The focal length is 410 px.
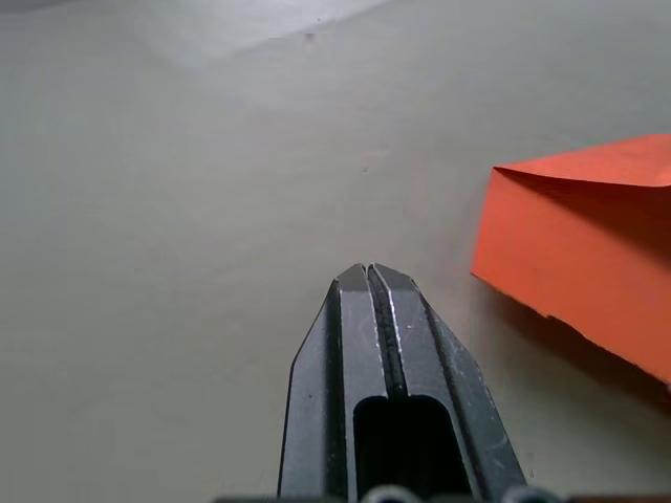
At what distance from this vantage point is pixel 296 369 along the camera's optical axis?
6.5 cm

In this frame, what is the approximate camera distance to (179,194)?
12.8 cm

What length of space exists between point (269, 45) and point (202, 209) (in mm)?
101

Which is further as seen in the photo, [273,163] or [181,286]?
[273,163]

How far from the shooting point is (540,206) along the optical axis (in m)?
0.129

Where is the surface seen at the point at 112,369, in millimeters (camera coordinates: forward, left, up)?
(96, 52, -28)

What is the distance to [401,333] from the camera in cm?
6.8

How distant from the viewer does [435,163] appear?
15.2 centimetres

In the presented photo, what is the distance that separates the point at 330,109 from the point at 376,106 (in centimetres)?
2.0

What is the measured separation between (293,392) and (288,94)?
135 millimetres

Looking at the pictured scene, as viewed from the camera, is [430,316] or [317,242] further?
[317,242]

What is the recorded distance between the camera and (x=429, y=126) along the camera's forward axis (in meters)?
0.167

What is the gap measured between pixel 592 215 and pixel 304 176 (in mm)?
92

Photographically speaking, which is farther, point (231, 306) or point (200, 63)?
point (200, 63)

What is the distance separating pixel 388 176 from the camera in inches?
5.71

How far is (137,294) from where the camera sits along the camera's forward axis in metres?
0.107

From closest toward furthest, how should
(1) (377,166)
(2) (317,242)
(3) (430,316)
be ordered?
(3) (430,316)
(2) (317,242)
(1) (377,166)

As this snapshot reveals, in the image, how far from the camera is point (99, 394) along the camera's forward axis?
0.304 feet

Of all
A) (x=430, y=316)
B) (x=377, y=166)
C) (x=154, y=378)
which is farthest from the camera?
(x=377, y=166)

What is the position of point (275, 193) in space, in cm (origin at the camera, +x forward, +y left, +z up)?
(13.4, 1.9, 1.8)

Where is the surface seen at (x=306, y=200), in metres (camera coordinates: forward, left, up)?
(0.134, 0.009, 0.016)

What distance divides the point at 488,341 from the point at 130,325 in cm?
9.0
